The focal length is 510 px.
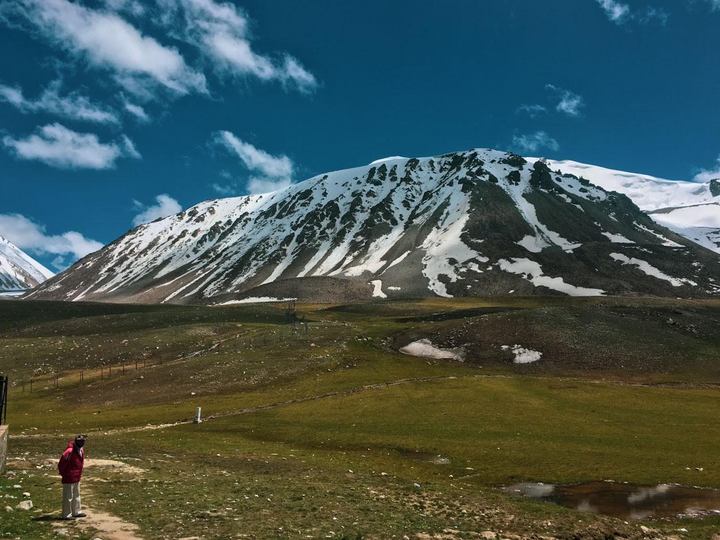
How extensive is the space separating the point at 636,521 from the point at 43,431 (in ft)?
142

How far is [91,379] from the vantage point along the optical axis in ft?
243

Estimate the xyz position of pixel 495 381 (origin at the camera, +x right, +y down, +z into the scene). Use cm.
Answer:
(1788, 1486, 6795)

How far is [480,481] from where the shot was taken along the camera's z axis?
29134 mm

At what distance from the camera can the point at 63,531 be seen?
49.1 ft

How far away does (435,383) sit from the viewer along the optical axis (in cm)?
6648

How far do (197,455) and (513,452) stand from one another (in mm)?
21208

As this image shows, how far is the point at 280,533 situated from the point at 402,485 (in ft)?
36.6

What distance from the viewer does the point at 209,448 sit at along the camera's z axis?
3508cm

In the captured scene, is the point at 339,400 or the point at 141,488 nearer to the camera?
the point at 141,488

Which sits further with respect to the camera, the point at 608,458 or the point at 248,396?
the point at 248,396

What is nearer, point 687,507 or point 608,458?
point 687,507

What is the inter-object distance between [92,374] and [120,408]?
984 inches

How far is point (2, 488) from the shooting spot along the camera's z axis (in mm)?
19051

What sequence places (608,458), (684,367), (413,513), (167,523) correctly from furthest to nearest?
1. (684,367)
2. (608,458)
3. (413,513)
4. (167,523)

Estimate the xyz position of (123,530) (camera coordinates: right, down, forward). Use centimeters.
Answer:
(-724, 798, 1562)

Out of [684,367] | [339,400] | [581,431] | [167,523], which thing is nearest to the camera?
[167,523]

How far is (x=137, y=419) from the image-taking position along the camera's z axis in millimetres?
49825

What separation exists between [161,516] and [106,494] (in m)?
4.15

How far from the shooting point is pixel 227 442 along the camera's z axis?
37.8m

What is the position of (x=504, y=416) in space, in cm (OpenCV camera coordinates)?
(1354, 1386, 4832)

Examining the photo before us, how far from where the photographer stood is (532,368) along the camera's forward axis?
79112 mm

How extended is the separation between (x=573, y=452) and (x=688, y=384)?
46.1 m
